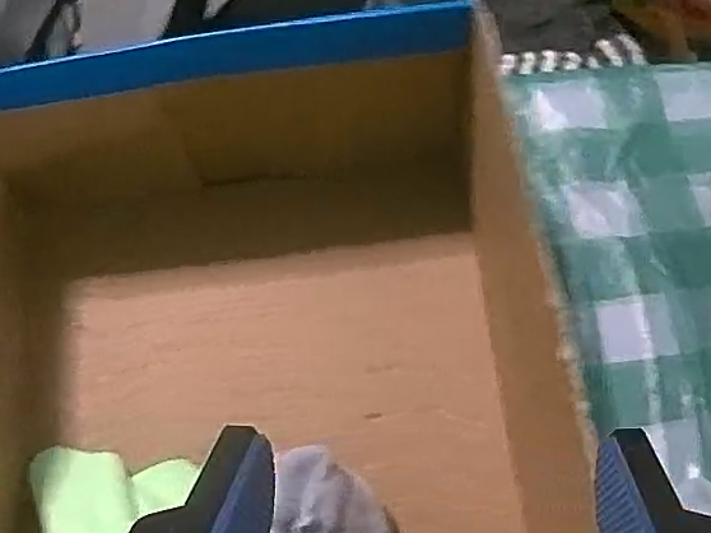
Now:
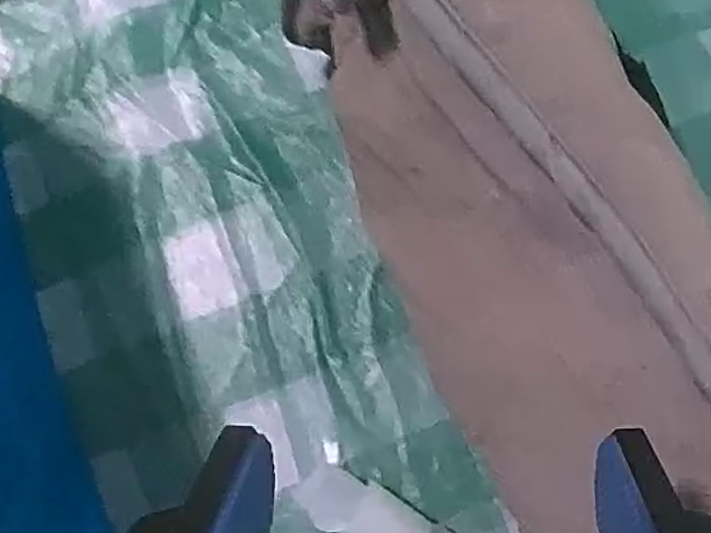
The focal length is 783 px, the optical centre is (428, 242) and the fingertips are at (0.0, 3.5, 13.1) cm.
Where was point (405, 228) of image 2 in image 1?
out of view
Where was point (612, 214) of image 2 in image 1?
out of view
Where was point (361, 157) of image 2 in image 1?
out of view
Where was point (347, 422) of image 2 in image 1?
[706, 455]
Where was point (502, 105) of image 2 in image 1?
out of view
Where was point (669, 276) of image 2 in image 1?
out of view
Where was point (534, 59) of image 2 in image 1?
out of view
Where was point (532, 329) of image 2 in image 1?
out of view
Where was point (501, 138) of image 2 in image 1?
out of view
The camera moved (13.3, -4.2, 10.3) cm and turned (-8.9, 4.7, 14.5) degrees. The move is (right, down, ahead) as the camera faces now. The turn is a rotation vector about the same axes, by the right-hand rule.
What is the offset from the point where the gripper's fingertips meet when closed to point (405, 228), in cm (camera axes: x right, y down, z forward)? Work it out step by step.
In image 1: out of view, so can't triangulate
Depth by eye: about 21.1 cm
Right of the camera = (x - centre x) * depth / focal length = (405 - 428) * 21.1 / 783 = -0.6 cm
Down from the camera = (y - centre y) * depth / focal length = (228 - 242) * 21.1 / 783 = -0.4 cm
From the fingertips = (right, down, depth) - fingertips = (-0.6, -0.4, 21.1) - (0.0, 3.5, 13.1) = (-0.6, -3.9, 8.0) cm
Between the fingers? no
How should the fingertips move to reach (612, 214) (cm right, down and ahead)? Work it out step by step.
In image 1: out of view, so can't triangulate
Depth by eye: about 16.4 cm
Right of the camera = (x - centre x) * depth / focal length = (612 - 428) * 16.4 / 783 = 3.9 cm
Down from the camera = (y - centre y) * depth / focal length = (214 - 242) * 16.4 / 783 = -0.6 cm
From the fingertips = (right, down, depth) - fingertips = (3.9, -0.6, 16.4) - (0.0, 3.5, 13.1) = (3.9, -4.1, 3.3) cm
Between the fingers? no
